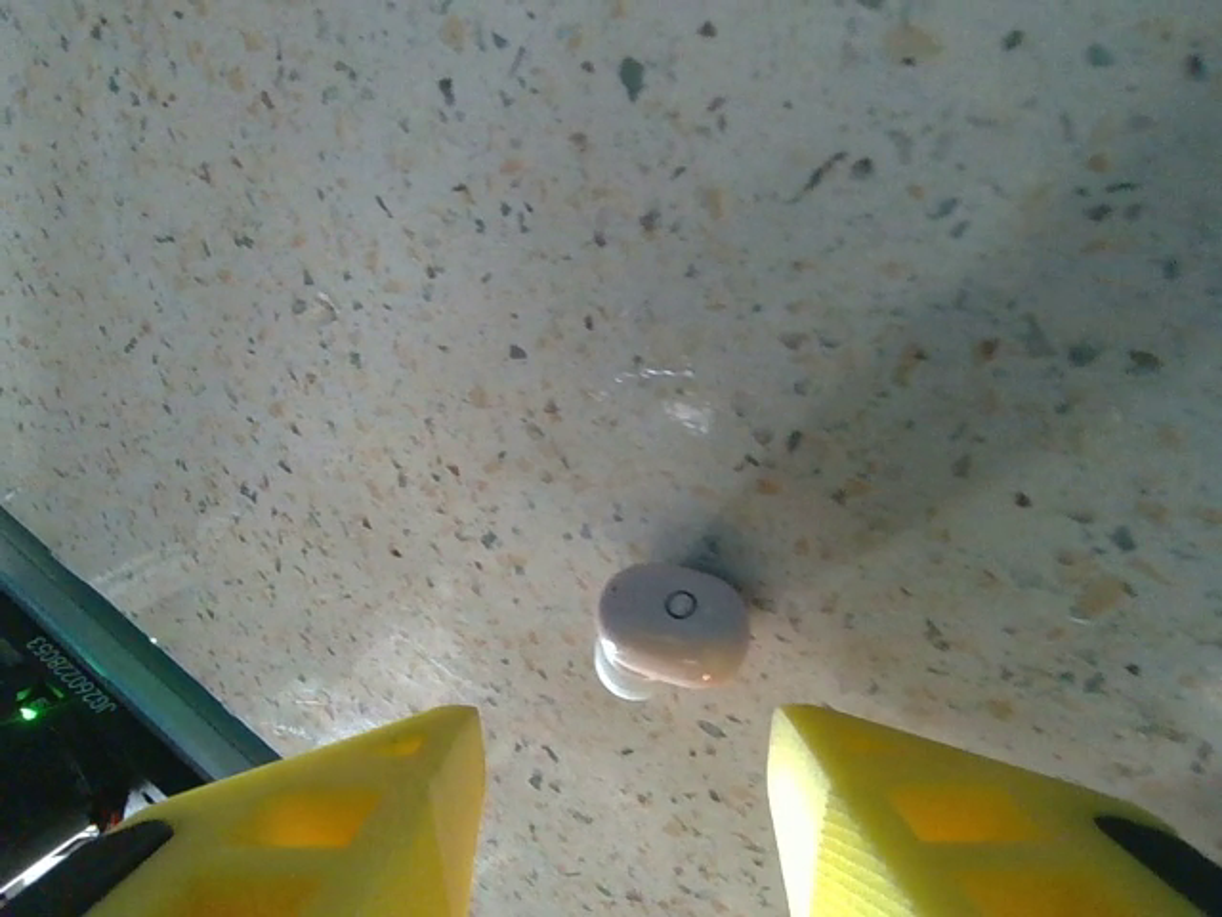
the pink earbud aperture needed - 2cm
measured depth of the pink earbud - 10cm
